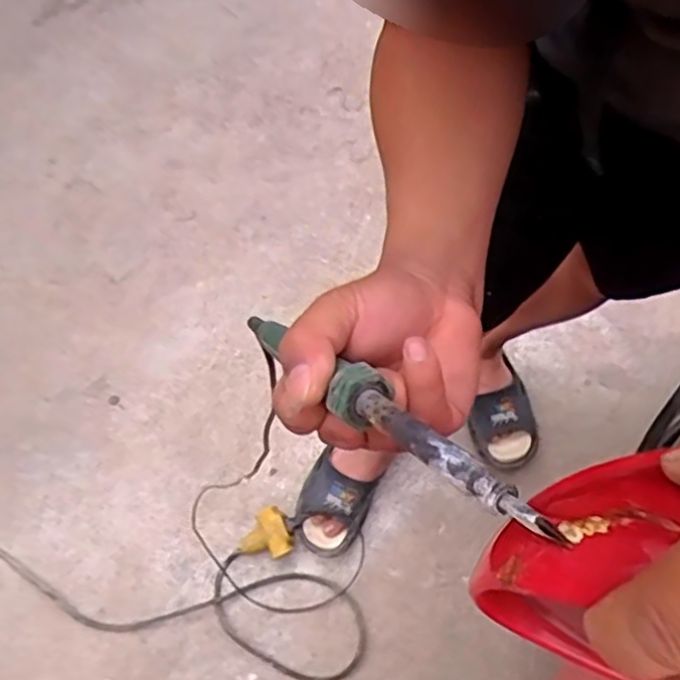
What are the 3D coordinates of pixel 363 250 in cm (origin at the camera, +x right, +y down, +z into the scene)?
(4.8, -18.2, 141.2)

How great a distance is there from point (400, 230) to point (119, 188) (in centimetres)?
124.7

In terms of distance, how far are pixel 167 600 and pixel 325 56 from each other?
1231 millimetres

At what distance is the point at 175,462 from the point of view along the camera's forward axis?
1252 mm

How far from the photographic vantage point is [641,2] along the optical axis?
355 mm

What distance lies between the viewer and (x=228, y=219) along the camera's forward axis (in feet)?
4.77

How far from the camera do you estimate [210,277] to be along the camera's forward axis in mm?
1386

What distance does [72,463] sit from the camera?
4.038ft

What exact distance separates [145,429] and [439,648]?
2.104ft

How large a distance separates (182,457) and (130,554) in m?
0.18

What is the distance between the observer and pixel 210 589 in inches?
45.37

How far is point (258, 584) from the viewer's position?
1.16 metres

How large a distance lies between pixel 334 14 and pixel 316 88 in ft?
0.66

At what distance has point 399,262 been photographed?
0.37 meters

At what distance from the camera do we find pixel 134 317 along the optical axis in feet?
4.58

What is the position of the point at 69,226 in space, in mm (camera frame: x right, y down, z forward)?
(-555, -232, 1419)

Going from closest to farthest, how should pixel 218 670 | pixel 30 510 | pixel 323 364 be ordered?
1. pixel 323 364
2. pixel 218 670
3. pixel 30 510

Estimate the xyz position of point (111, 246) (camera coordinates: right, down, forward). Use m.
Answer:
(-0.484, -0.197, 1.460)

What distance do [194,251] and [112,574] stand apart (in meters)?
0.62

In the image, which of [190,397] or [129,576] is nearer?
[129,576]

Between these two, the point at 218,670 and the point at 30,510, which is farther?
the point at 30,510

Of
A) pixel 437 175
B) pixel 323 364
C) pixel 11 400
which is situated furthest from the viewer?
pixel 11 400

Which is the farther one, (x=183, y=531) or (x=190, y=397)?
(x=190, y=397)
